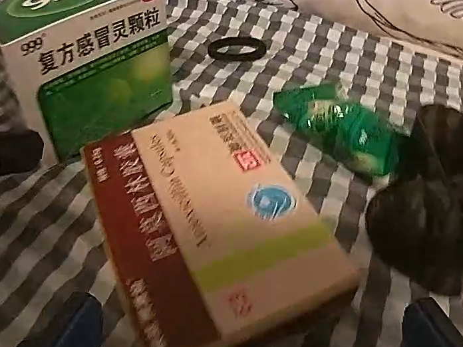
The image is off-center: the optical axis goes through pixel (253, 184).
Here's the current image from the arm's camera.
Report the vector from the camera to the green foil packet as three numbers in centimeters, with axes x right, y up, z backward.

(4.1, 2.9, -18.8)

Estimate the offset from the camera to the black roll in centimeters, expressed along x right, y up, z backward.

(7.2, -0.5, -14.2)

